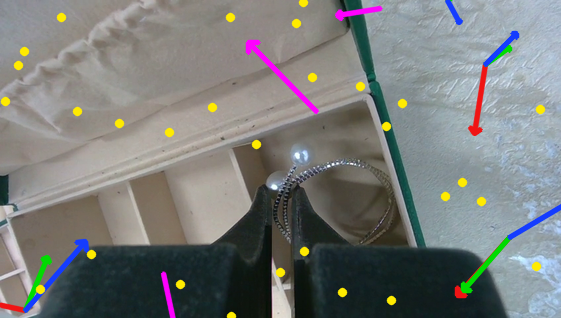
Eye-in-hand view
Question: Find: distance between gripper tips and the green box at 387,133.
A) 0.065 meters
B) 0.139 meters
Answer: A)

